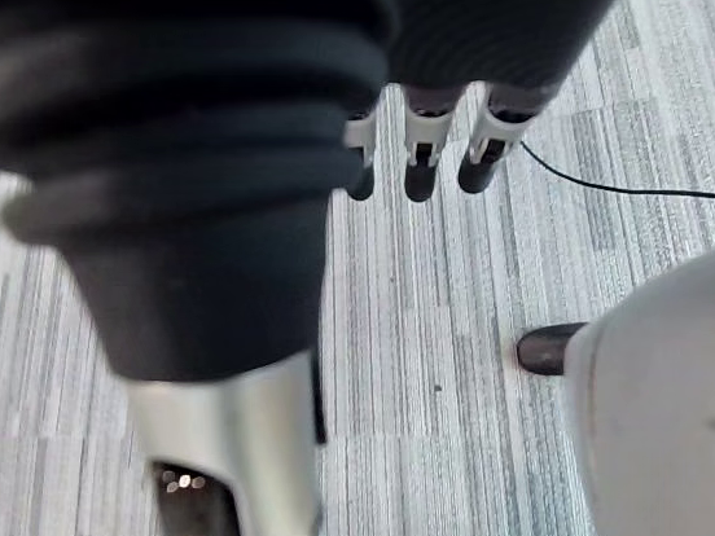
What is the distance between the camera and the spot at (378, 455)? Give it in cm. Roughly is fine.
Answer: Estimated at 57cm.
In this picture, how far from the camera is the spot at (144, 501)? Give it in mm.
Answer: Roughly 682mm.
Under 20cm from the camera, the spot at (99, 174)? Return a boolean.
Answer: True
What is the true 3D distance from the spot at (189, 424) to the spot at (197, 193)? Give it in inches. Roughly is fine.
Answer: approx 2in
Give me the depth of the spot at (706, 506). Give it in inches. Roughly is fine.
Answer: 6in from the camera.
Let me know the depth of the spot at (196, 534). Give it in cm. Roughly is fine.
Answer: Looks like 8cm.
